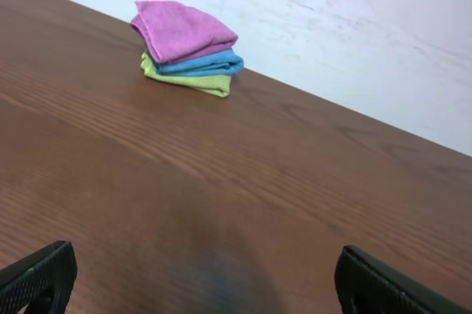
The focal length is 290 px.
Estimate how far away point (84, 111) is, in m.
0.377
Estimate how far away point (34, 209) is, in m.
0.264
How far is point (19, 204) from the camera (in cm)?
26.4
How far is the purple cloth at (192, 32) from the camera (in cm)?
48.2
